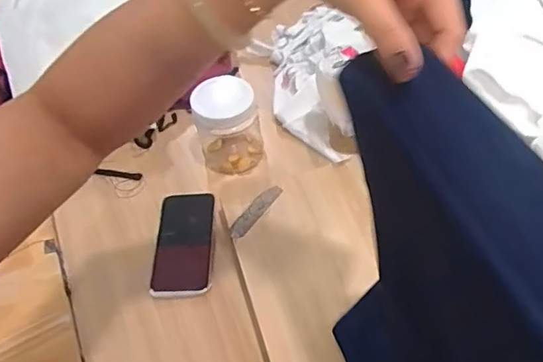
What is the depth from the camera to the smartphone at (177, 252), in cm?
67.3
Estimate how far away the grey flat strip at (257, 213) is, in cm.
66.3
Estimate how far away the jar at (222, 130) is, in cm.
73.5
